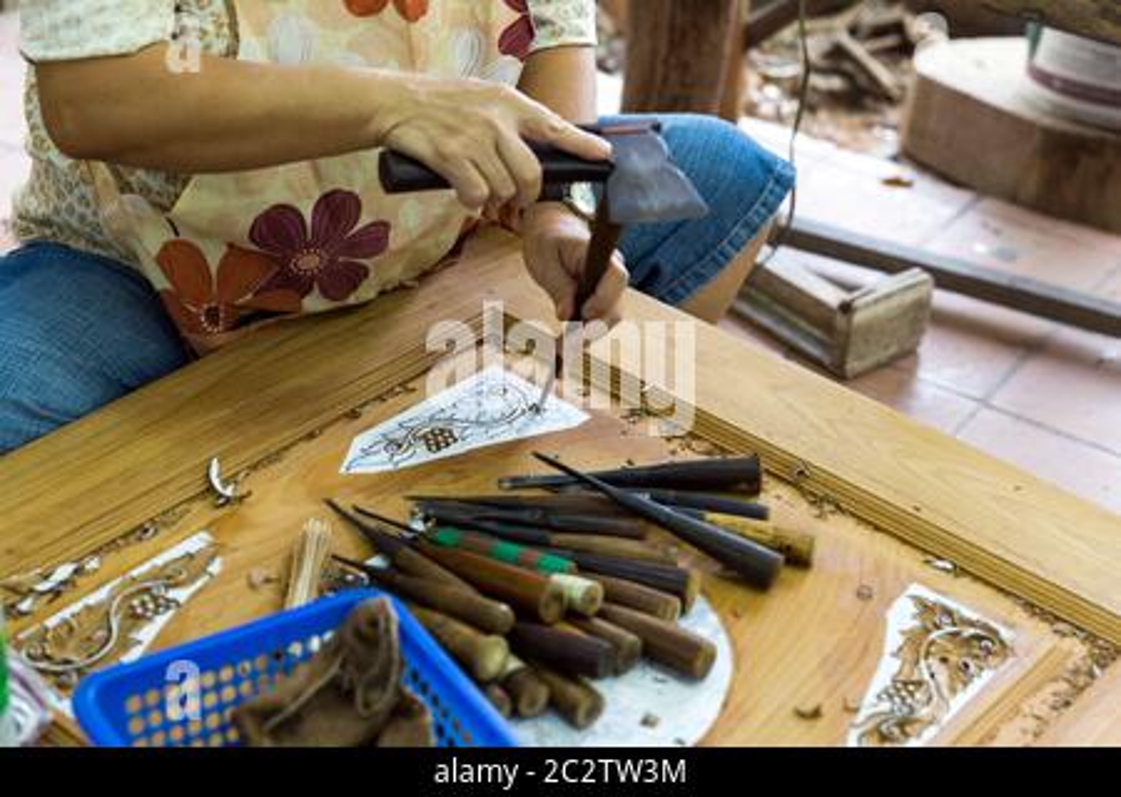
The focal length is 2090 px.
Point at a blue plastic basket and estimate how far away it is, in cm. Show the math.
Position in the image: (255, 671)
Opposite edges: (75, 696), (464, 676)
Size in the image = sqrt((464 - 75)**2 + (696 - 676)**2) = 390 px
Physical size ~ 23.4 cm
Distance = focal length * physical size / size in the image = 2090 * 23.4 / 390 = 125.4 cm
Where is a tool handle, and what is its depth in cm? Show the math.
Position in the image: (432, 180)
Opposite edges: (379, 175), (614, 165)
Size in the image = sqrt((614 - 379)**2 + (175 - 165)**2) = 235 px
Physical size ~ 15.9 cm
Distance = focal length * physical size / size in the image = 2090 * 15.9 / 235 = 141.4 cm
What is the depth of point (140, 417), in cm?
154.5
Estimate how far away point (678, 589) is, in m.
1.38
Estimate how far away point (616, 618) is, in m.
1.35
